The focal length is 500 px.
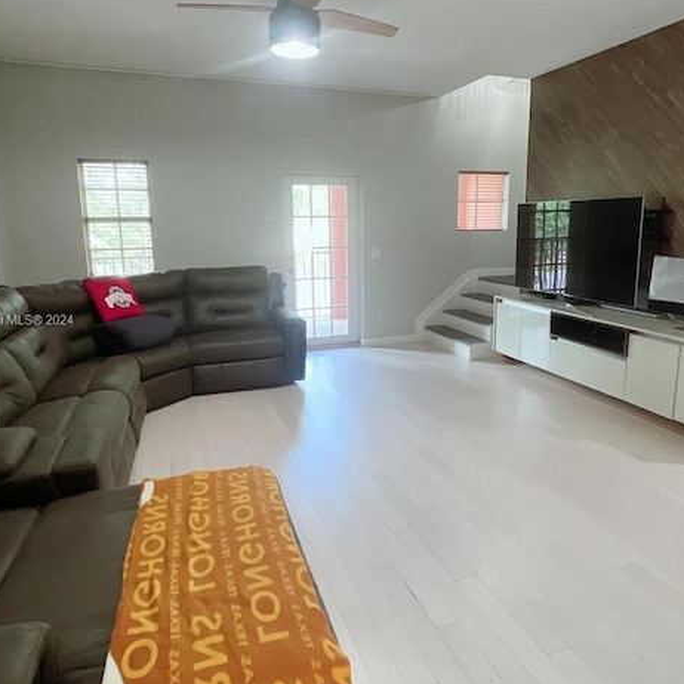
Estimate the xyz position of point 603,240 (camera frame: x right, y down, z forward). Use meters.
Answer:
(2.10, -0.82, 3.94)

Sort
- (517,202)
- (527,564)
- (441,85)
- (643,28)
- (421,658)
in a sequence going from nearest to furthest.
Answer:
(421,658)
(527,564)
(643,28)
(441,85)
(517,202)

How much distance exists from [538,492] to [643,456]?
917 millimetres

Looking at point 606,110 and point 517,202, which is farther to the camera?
point 517,202

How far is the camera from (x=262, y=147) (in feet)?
17.1

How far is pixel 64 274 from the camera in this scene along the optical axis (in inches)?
191

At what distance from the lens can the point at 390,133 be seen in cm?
561

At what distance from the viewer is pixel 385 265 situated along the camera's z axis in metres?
5.91

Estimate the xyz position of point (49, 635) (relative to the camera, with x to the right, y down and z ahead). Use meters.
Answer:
(-0.64, 0.65, 1.17)

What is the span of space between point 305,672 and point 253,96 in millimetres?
5134

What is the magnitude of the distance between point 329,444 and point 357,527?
0.93 meters

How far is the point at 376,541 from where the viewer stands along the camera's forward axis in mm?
2387

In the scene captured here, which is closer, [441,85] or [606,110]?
[606,110]

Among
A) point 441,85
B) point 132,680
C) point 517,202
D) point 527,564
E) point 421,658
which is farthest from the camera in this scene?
point 517,202

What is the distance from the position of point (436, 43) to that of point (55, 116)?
134 inches

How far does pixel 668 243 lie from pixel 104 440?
13.0 feet

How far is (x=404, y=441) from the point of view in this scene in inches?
134

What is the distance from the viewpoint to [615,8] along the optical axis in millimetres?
3176

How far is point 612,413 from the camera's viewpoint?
3.82 metres

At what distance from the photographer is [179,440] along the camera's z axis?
348 cm

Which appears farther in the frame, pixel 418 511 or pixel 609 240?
pixel 609 240

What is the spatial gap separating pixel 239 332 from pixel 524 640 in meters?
3.38

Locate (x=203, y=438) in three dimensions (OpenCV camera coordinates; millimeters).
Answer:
(-937, 653, 3501)
